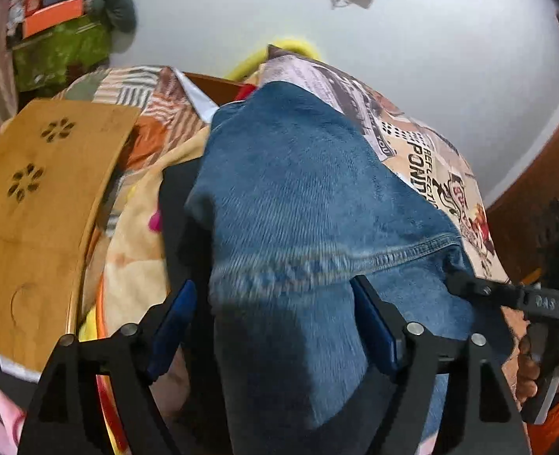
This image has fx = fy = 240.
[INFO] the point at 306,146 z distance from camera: 124 millimetres
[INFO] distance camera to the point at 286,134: 129 millimetres
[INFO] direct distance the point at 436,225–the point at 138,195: 325 millimetres
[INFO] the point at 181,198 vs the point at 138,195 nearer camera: the point at 181,198
